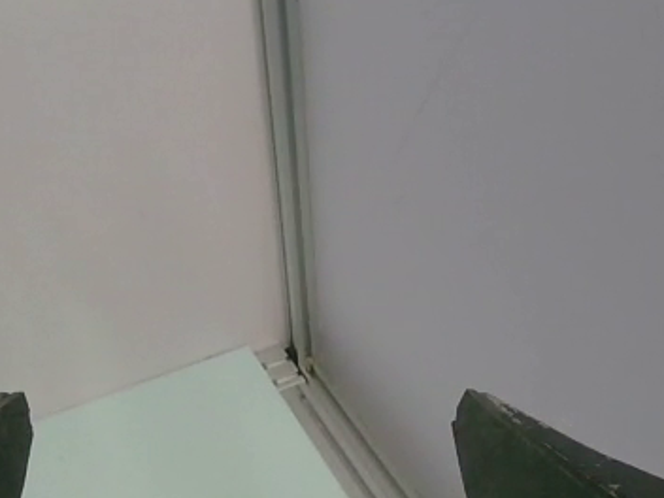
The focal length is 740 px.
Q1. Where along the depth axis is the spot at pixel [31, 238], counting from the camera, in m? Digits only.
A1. 0.67

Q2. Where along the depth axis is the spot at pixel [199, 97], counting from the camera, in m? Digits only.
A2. 0.68

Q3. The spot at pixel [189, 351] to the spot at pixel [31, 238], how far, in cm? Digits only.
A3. 24

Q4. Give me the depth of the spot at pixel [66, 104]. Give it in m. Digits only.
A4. 0.63

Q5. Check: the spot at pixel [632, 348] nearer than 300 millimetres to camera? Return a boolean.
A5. false

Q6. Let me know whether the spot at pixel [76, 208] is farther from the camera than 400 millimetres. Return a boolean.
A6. true

